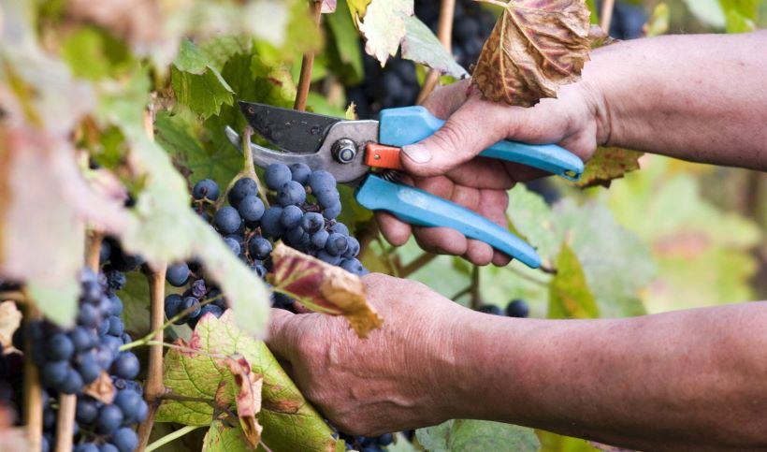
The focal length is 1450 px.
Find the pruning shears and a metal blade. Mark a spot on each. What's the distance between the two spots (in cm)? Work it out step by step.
Pruning shears: at (383, 154), depth ~ 85.3 cm
Metal blade: at (323, 153), depth ~ 84.6 cm
Offset across the image ~ 3.5 cm
Depth offset = 85.3 - 84.6 = 0.7 cm
Total distance = sqrt(offset across the image**2 + depth offset**2) = sqrt(3.5**2 + 0.7**2) = 3.6 cm
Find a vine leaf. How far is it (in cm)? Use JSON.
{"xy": [324, 288], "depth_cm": 67.7}
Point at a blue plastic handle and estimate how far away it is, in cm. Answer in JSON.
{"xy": [507, 151], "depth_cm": 89.5}
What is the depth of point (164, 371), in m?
0.753
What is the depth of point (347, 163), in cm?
85.2
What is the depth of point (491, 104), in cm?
86.3
